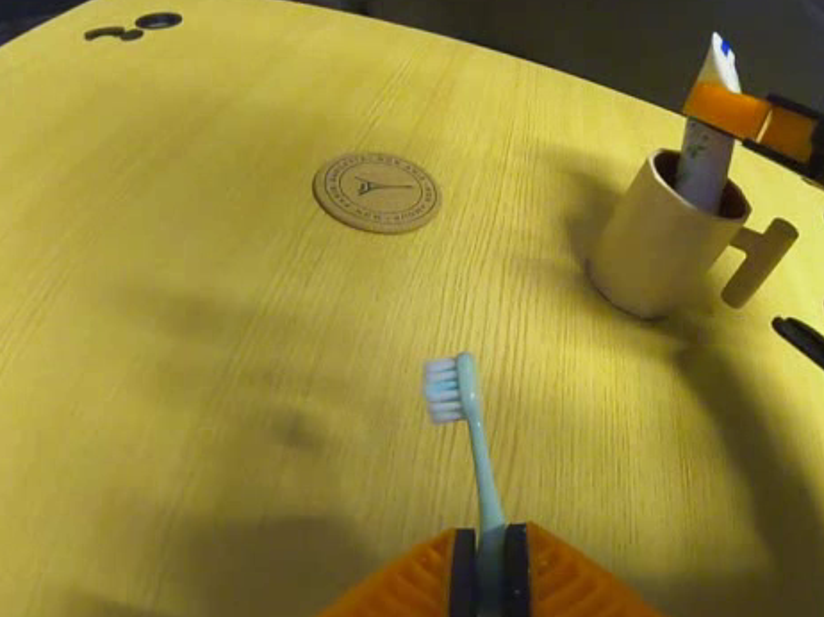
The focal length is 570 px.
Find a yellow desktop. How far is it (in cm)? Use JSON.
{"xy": [70, 346], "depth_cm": 25.1}
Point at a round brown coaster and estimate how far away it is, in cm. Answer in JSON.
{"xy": [379, 191], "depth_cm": 41.3}
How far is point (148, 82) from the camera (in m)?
0.420
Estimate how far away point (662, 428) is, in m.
0.338
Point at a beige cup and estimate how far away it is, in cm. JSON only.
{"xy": [659, 238], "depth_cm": 36.1}
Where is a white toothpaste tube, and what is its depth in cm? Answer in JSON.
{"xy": [708, 139], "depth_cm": 33.4}
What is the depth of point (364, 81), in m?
0.512
